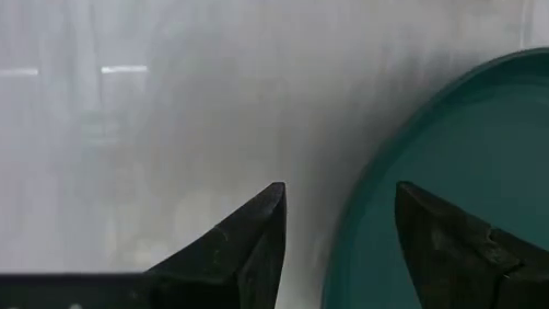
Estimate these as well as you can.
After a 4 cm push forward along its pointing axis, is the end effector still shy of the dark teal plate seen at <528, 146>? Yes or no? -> yes
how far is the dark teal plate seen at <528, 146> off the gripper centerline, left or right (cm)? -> 10.9 cm to the right, approximately.
